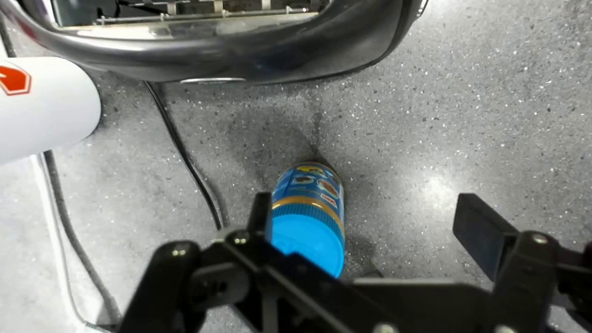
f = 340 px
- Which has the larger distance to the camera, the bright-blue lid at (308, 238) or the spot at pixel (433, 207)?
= spot at pixel (433, 207)
